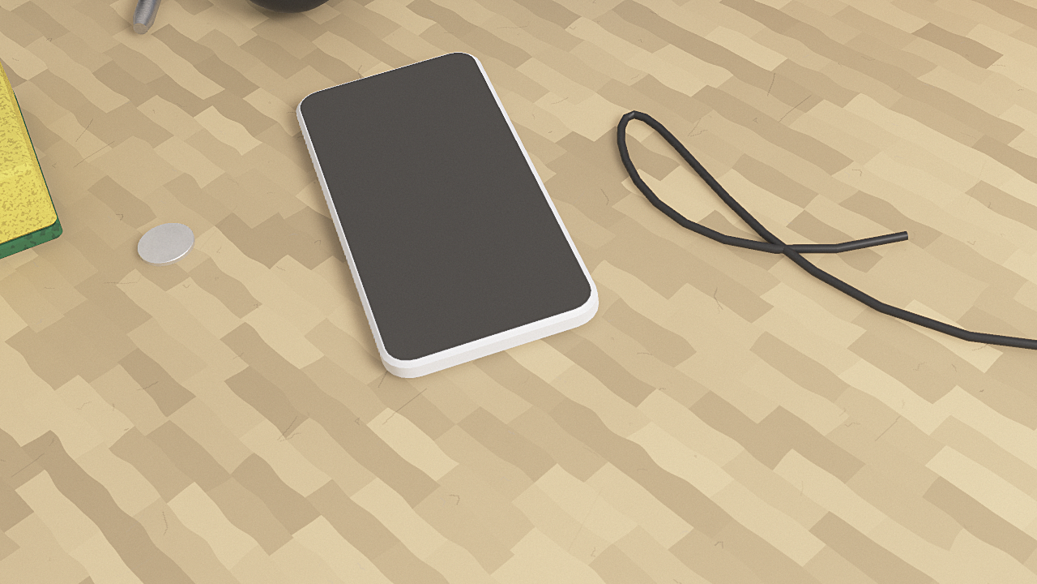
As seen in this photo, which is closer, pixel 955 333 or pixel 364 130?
pixel 955 333

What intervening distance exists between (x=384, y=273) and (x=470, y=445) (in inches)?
3.12

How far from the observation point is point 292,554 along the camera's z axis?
1.526 feet

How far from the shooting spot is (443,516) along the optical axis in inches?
18.45

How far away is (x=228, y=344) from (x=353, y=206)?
71 millimetres

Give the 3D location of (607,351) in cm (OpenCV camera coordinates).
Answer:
(3.0, 2.0, 50.8)

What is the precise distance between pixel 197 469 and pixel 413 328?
0.085m

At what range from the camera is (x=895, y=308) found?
50.2 cm

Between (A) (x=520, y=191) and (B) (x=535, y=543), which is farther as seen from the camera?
(A) (x=520, y=191)

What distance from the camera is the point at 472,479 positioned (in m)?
0.477

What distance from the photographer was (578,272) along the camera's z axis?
0.523 metres

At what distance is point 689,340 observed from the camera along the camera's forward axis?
507 mm

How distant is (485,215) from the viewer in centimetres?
54.9

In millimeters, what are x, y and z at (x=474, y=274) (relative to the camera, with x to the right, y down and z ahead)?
(-15, -6, 529)

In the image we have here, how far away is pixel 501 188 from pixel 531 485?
0.426 ft

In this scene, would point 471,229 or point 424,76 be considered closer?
point 471,229

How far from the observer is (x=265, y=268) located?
55.5 centimetres
